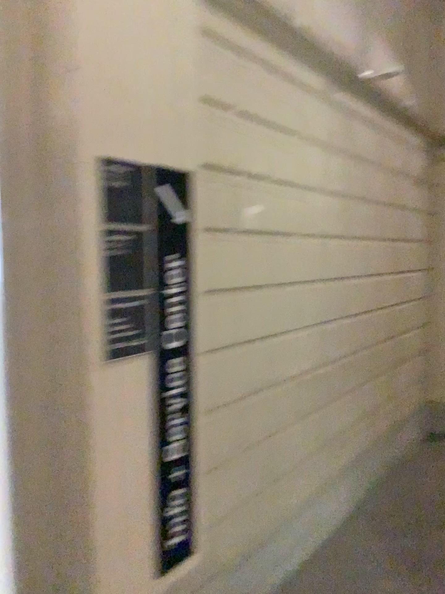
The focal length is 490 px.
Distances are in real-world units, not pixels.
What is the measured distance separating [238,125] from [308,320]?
123cm

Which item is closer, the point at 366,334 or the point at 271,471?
the point at 271,471

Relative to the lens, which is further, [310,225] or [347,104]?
[347,104]

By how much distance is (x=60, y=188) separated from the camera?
153 centimetres

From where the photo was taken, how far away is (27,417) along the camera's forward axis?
1574 millimetres

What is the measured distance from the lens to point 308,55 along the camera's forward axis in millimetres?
2785

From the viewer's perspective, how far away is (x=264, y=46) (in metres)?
2.47

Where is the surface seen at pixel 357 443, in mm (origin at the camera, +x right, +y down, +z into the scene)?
(1008, 1115, 3729)

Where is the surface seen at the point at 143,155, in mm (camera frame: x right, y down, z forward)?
(-268, -470, 1662)

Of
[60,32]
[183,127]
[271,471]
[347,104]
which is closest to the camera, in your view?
[60,32]

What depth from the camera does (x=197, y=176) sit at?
194cm

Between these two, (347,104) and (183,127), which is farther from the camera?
(347,104)

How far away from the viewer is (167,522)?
72.2 inches

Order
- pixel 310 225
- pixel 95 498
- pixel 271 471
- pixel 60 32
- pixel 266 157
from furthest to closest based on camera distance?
pixel 310 225 → pixel 271 471 → pixel 266 157 → pixel 95 498 → pixel 60 32

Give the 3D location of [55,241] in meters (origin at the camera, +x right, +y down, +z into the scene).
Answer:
(-0.53, -0.17, 1.57)

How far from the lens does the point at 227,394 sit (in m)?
2.36

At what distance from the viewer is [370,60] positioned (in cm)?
332

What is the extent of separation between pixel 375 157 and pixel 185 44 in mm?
2246

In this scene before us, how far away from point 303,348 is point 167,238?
1.46m

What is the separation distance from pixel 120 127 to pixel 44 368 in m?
0.82

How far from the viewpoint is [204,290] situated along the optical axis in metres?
2.18

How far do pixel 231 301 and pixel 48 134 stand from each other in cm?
114

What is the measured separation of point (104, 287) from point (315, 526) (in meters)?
2.43
